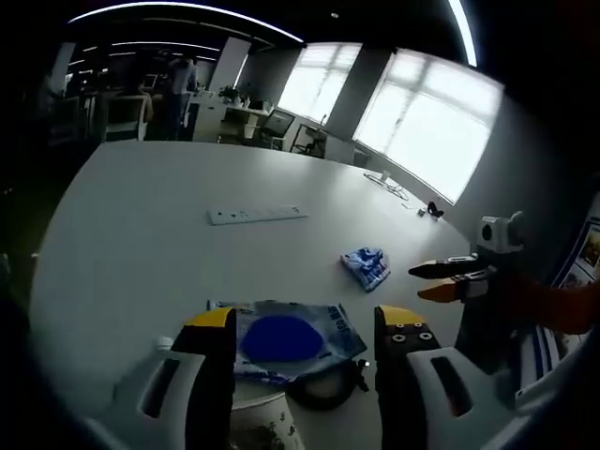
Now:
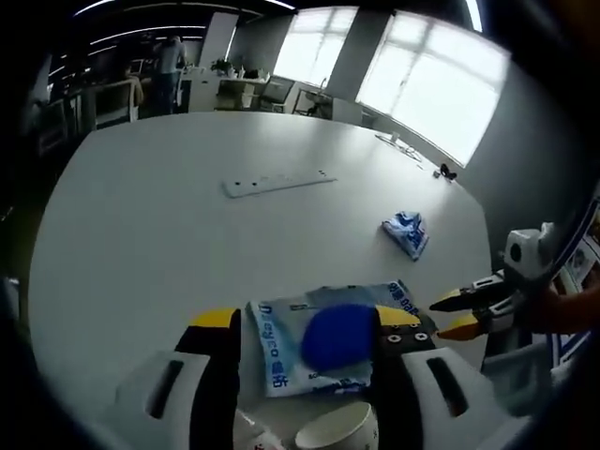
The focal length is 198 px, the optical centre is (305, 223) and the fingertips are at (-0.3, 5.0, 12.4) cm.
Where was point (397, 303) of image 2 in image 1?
[333, 322]
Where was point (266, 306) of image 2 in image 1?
[222, 305]
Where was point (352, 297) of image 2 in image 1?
[292, 311]
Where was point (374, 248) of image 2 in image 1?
[330, 278]
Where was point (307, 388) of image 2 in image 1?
[240, 371]
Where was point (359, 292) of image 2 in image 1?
[299, 309]
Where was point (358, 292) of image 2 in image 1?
[299, 308]
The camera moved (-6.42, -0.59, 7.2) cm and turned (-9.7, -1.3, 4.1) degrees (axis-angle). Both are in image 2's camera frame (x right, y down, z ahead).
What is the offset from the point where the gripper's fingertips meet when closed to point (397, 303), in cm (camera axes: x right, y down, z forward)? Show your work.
Same point in image 1: (333, 322)
Lens distortion: too large to triangulate
Depth by eye ~ 23.4 cm
Right of the camera ~ 12.6 cm
Down from the camera ~ 10.9 cm
Offset = (right, down, depth) - fingertips = (12.6, 10.9, 23.4) - (-0.3, 5.0, 12.4) = (12.9, 5.9, 11.0) cm
Between the fingers? no
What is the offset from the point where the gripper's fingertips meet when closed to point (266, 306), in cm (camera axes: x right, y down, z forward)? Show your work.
Same point in image 1: (222, 305)
Lens distortion: too large to triangulate
Depth by eye ~ 19.6 cm
Right of the camera ~ -4.2 cm
Down from the camera ~ 8.9 cm
Offset = (right, down, depth) - fingertips = (-4.2, 8.9, 19.6) - (-0.3, 5.0, 12.4) = (-3.9, 3.9, 7.2) cm
Between the fingers? no
